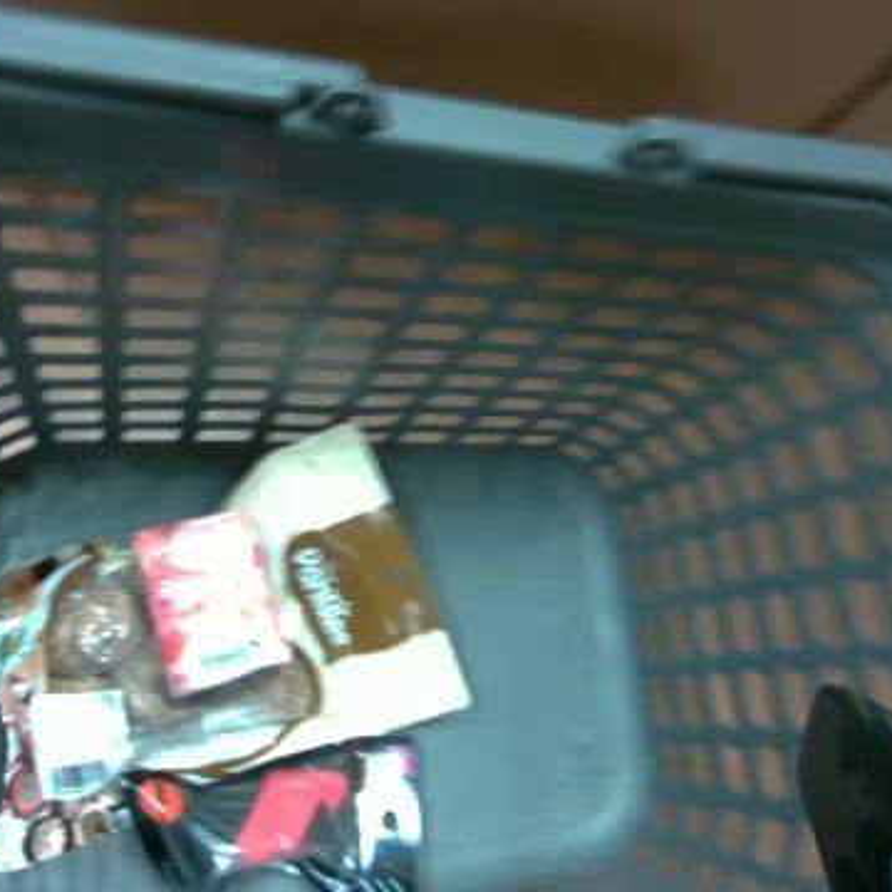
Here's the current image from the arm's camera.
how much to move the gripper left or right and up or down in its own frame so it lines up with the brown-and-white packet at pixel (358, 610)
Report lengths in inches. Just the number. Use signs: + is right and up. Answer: -0.8, -6.9
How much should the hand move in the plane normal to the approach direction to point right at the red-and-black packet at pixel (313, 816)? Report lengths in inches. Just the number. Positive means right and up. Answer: -1.6, -9.6
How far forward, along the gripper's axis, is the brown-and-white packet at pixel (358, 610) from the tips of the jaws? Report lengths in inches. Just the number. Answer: 9.8
